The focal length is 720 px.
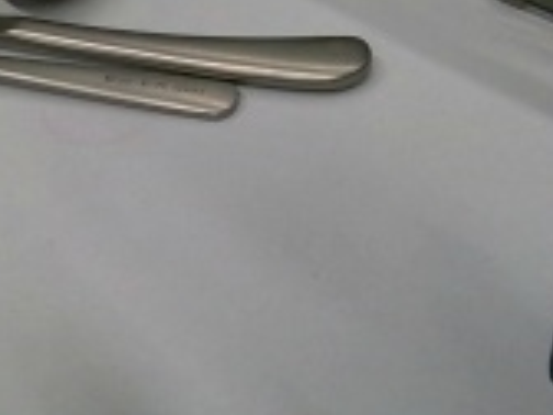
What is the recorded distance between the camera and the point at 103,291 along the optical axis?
16.4 cm

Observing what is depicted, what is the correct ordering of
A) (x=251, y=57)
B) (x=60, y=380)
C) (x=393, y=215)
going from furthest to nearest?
(x=251, y=57)
(x=393, y=215)
(x=60, y=380)

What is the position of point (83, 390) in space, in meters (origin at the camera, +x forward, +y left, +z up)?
(0.150, 0.041, -0.039)

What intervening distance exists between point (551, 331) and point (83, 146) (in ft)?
0.389

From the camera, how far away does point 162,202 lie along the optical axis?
178 millimetres

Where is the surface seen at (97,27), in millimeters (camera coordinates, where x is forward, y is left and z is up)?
(210, 54, 54)

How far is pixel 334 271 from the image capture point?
16.6 cm

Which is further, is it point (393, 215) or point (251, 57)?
point (251, 57)

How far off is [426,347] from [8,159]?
116mm

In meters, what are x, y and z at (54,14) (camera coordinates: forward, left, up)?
(0.224, 0.072, 0.063)

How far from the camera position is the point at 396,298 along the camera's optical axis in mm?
162

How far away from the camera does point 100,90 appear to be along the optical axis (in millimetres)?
199

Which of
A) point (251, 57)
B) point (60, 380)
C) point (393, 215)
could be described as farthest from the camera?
point (251, 57)

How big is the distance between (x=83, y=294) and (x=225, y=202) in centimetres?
4.1

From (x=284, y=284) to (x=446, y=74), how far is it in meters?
0.076

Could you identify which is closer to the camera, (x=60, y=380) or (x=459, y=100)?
(x=60, y=380)

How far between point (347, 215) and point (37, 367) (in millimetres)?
79

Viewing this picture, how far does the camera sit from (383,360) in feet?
0.504

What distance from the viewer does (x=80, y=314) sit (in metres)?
0.160

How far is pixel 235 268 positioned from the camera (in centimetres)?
16.7

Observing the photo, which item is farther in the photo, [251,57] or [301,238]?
[251,57]

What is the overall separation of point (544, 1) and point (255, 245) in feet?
0.350

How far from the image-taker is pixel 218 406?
0.486 feet
